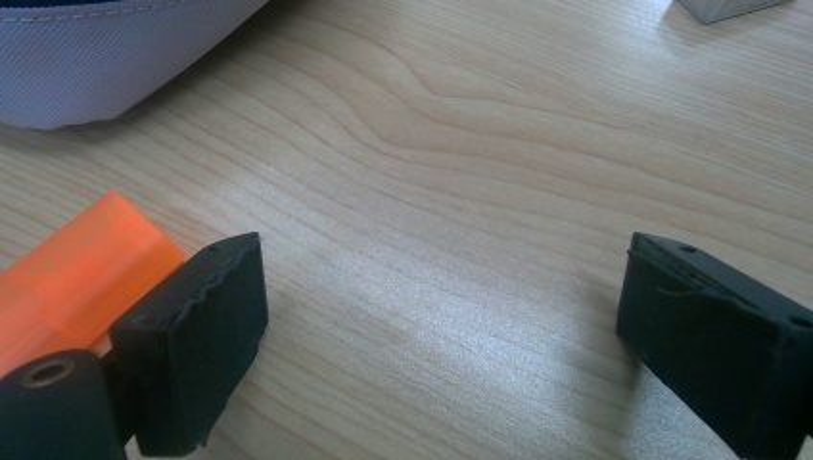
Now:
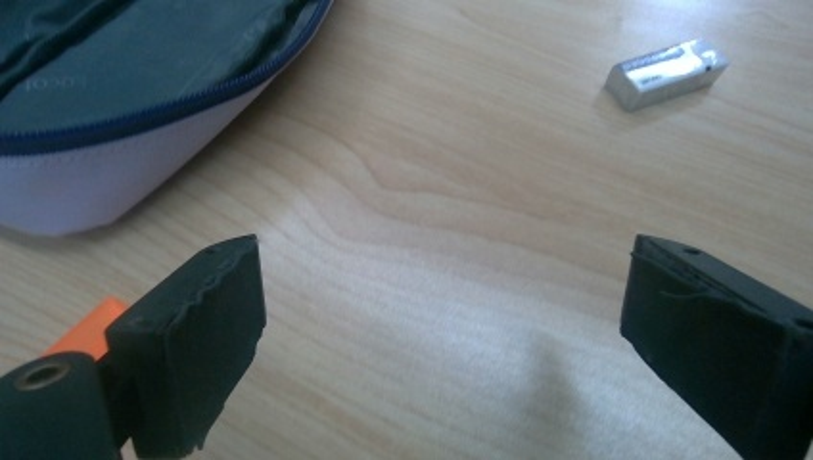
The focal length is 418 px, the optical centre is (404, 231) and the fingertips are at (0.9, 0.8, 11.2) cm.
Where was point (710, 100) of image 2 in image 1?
[796, 14]
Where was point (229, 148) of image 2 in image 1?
[248, 50]
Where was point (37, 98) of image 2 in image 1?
out of view
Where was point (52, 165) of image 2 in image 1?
[44, 23]
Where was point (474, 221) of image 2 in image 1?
[540, 130]
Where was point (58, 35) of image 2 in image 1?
out of view
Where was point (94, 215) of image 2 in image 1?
[93, 106]
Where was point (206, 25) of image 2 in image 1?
out of view
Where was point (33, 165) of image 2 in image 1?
[20, 21]
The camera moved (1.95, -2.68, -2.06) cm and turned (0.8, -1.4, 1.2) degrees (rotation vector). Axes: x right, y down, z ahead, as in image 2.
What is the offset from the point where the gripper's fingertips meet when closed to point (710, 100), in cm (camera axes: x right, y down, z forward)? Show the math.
Match in image 1: (796, 14)
Lens distortion: small
Without the rotation = (796, 14) rotated by (-0.8, 1.4, -1.2) degrees = (808, 8)
Disparity in x = 808 - 710 = 98 px
Pixels from centre = 808 - 404 = 404 px
Depth = (focal length * move right - pixels from centre * move ahead) / disparity = (418 * 1.95 - 404 * (-2.06)) / 98 = (815.1 - (-832.24)) / 98 = 1647.34 / 98 = 16.8 cm
Right of the camera ~ 12.5 cm
Down from the camera ~ -5.3 cm
Offset = (right, down, depth) - fingertips = (12.5, -5.3, 16.8) - (0.9, 0.8, 11.2) = (11.6, -6.1, 5.6) cm
If I closed now, would that point be between the fingertips? no
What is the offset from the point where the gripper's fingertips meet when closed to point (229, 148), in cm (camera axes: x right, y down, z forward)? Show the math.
Match in image 1: (248, 50)
Lens distortion: small
Without the rotation = (248, 50) rotated by (-0.8, 1.4, -1.2) degrees = (257, 62)
Disparity in y = 62 - 148 = -86 px
Pixels from centre = 62 - 231 = -169 px
Depth = (focal length * move down - pixels from centre * move ahead) / disparity = (418 * (-2.68) - (-169) * (-2.06)) / (-86) = (-1120.24 - 348.14) / (-86) = -1468.38 / (-86) = 17.1 cm
Right of the camera = (x - centre x) * depth / focal length = (229 - 404) * 17.1 / 418 = -7.2 cm
Down from the camera = (y - centre y) * depth / focal length = (148 - 231) * 17.1 / 418 = -3.4 cm
Offset = (right, down, depth) - fingertips = (-7.2, -3.4, 17.1) - (0.9, 0.8, 11.2) = (-8.1, -4.2, 5.9) cm
If I closed now, would that point be between the fingertips? no
